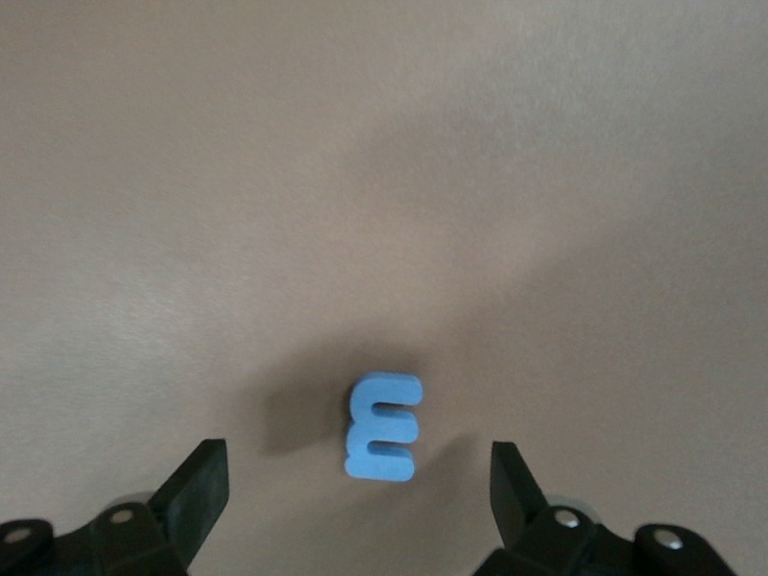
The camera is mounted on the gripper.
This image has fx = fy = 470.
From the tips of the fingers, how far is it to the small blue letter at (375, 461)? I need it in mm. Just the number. 8
